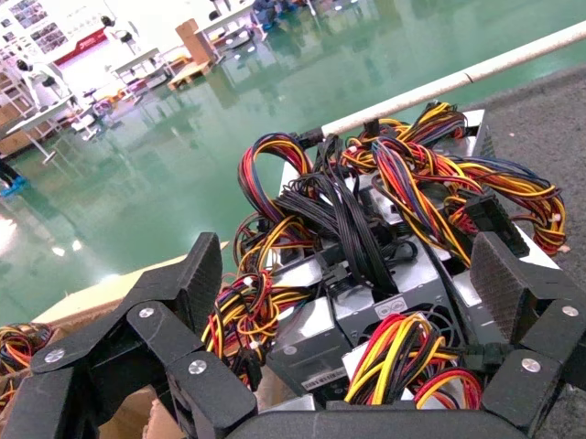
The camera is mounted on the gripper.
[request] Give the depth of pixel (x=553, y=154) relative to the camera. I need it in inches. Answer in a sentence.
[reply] From where the picture was taken, pixel (x=553, y=154) is about 21.2 inches away.
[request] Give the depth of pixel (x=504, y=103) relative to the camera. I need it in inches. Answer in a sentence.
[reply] From where the picture was taken, pixel (x=504, y=103) is about 27.0 inches away.
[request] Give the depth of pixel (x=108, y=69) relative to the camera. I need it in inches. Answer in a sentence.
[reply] From where the picture was taken, pixel (x=108, y=69) is about 306.9 inches away.
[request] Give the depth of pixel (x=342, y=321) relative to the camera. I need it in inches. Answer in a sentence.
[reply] From where the picture was taken, pixel (x=342, y=321) is about 12.2 inches away.
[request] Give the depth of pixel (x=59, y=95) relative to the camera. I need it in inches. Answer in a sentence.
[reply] From where the picture was taken, pixel (x=59, y=95) is about 306.6 inches away.
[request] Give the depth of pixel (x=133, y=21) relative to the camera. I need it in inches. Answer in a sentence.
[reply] From where the picture was taken, pixel (x=133, y=21) is about 294.3 inches away.
